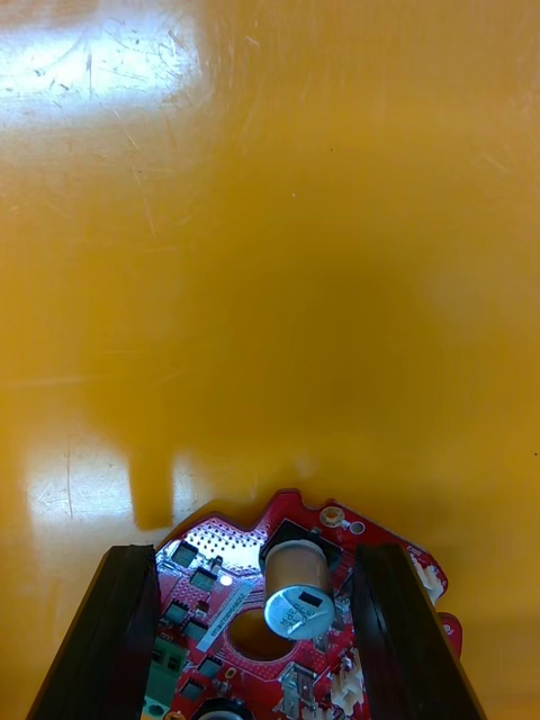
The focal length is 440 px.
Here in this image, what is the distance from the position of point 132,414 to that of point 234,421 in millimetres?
23

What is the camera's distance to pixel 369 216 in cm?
8.9

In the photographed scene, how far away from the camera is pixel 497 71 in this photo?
0.08 meters

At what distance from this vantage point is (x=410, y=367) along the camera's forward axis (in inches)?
4.01

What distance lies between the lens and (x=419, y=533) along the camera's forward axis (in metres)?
0.12

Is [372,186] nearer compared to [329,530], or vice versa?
[372,186]

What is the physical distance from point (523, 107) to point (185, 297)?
76 mm

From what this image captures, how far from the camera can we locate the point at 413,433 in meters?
0.11

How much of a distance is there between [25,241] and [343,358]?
7.0 cm

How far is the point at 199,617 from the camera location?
0.12 m

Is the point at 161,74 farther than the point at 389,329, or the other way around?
the point at 389,329

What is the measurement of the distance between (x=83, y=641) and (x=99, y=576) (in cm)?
1.5

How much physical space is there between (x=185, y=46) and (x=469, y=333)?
82 millimetres

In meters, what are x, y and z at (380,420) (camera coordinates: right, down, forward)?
(0.029, 0.017, 0.106)

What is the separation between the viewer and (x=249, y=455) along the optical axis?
0.347 feet

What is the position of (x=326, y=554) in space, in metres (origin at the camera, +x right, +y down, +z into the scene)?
(0.017, 0.052, 0.111)

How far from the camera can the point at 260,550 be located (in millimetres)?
112

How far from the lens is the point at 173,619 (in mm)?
120

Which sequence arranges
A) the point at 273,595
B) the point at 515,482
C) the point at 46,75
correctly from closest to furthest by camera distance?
the point at 46,75, the point at 273,595, the point at 515,482

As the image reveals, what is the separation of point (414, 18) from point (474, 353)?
0.07 metres

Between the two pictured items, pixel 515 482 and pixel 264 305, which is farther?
pixel 515 482

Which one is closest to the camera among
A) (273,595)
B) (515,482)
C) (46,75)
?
(46,75)

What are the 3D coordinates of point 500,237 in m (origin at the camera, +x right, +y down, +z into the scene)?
(0.051, -0.024, 0.093)
